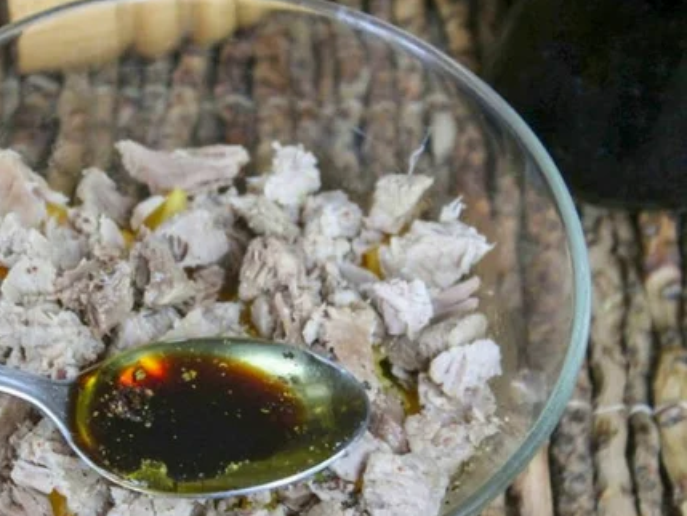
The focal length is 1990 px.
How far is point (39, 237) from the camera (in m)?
0.484
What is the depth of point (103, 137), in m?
0.521
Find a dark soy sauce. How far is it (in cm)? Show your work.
Pixel: (216, 415)
Endpoints: (72, 419), (367, 409)
Size in the image = sqrt((367 - 72)^2 + (419 - 409)^2) = 295 px
Actual size: about 6.6 cm
Distance = focal length * actual size / size in the image = 1990 * 6.6 / 295 = 44.5 cm
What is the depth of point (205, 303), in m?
0.486
